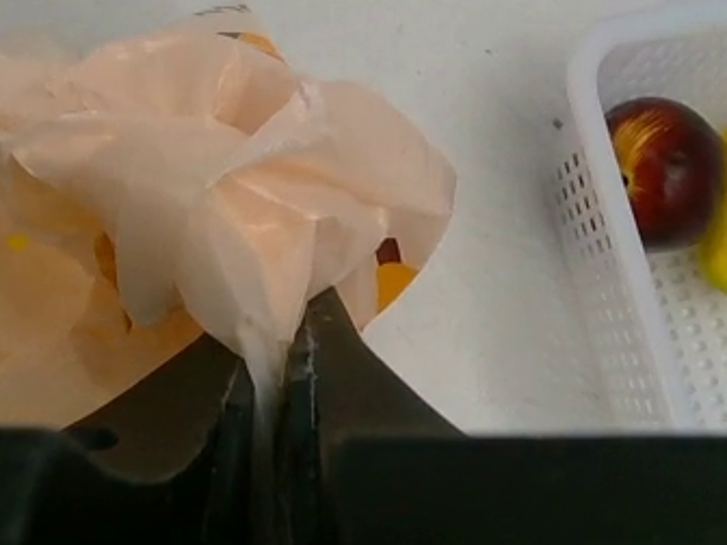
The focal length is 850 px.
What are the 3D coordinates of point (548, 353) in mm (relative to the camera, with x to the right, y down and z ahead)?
(95, 41, 447)

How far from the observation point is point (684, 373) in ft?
1.52

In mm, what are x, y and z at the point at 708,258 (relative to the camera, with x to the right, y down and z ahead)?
(177, -8, 444)

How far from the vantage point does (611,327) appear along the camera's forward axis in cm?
40.9

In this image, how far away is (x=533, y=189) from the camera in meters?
0.46

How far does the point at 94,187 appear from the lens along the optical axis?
110mm

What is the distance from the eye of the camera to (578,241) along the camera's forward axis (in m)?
0.42

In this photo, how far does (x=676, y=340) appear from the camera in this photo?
0.47 m

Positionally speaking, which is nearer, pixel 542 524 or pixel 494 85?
pixel 542 524

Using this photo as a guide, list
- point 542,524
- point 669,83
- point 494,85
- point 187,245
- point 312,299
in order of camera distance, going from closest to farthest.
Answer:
point 542,524 → point 187,245 → point 312,299 → point 669,83 → point 494,85

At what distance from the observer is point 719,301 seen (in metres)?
0.48

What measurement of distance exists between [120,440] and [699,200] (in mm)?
378

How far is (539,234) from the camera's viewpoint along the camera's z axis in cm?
45.8

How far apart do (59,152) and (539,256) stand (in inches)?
14.55

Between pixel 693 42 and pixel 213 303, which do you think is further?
pixel 693 42

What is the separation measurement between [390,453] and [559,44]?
485 millimetres

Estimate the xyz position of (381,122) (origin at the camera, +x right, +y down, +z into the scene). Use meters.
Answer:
(0.003, -0.024, 0.134)

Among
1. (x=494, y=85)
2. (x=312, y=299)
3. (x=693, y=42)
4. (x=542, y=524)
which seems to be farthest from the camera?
(x=494, y=85)

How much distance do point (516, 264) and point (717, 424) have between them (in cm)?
13.7

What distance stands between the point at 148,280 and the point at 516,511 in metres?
0.09

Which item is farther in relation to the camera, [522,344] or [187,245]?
[522,344]

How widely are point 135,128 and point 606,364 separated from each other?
1.189 feet

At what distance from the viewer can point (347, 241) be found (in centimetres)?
12.2
